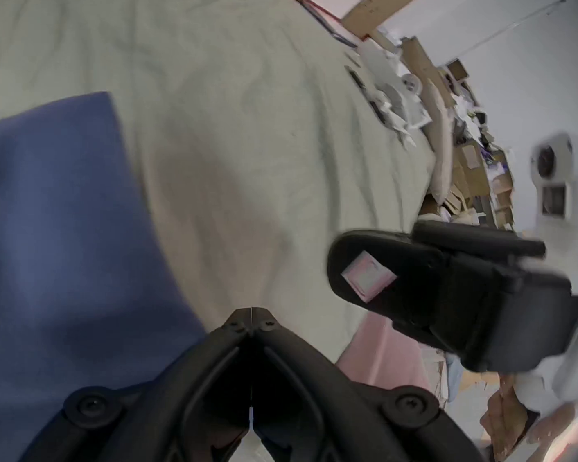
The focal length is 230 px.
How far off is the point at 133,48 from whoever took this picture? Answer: 10.7 cm
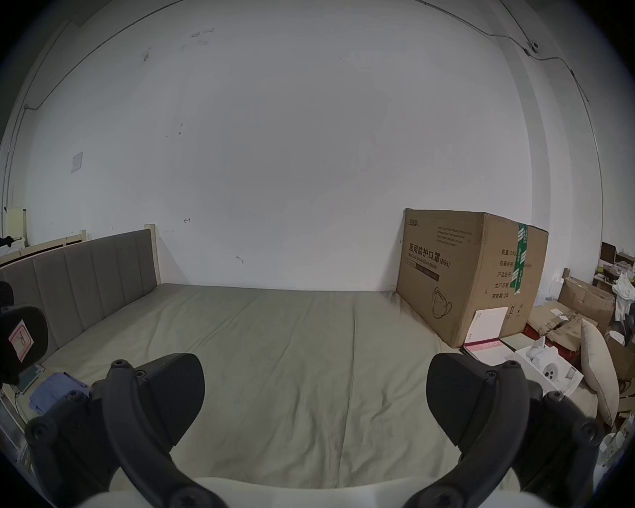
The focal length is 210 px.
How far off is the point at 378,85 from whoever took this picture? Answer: 92.4 cm
